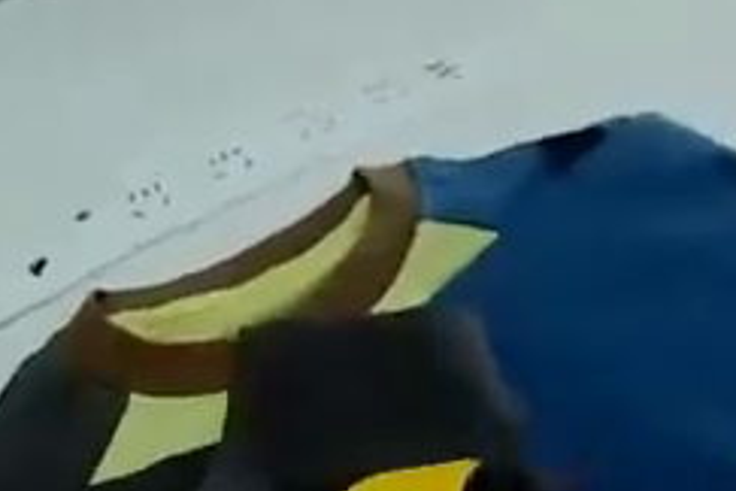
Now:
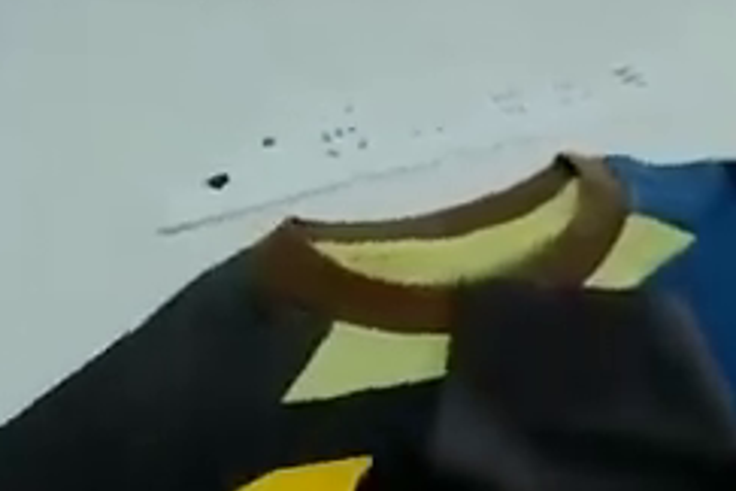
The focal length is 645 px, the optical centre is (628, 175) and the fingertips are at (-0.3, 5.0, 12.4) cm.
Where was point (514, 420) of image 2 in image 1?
[280, 475]
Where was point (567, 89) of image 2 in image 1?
[382, 89]
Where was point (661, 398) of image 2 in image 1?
[442, 424]
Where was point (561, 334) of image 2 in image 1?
[338, 372]
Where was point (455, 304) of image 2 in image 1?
[236, 357]
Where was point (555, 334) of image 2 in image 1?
[331, 373]
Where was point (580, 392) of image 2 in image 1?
[353, 432]
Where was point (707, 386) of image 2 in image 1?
[491, 402]
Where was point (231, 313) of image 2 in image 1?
[46, 402]
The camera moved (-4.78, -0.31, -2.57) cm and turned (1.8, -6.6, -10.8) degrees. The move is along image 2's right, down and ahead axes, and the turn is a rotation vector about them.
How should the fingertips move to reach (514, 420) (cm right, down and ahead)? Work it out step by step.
In image 1: (280, 475)
Lens distortion: too large to triangulate
Depth ≈ 15.5 cm
Right of the camera ≈ -2.9 cm
Down from the camera ≈ 6.3 cm
From the fingertips = (right, down, depth) - fingertips = (-2.9, 6.3, 15.5) - (-0.3, 5.0, 12.4) = (-2.6, 1.3, 3.1) cm
Would closing now pinch that exact spot? no
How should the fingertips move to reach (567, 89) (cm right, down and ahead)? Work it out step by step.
In image 1: (382, 89)
Lens distortion: too large to triangulate
Depth ≈ 34.0 cm
Right of the camera = (x - centre x) · depth / focal length = (567 - 628) · 34.0 / 645 = -3.2 cm
Down from the camera = (y - centre y) · depth / focal length = (89 - 175) · 34.0 / 645 = -4.5 cm
From the fingertips = (right, down, depth) - fingertips = (-3.2, -4.5, 34.0) - (-0.3, 5.0, 12.4) = (-2.9, -9.5, 21.6) cm
Would closing now pinch that exact spot? no
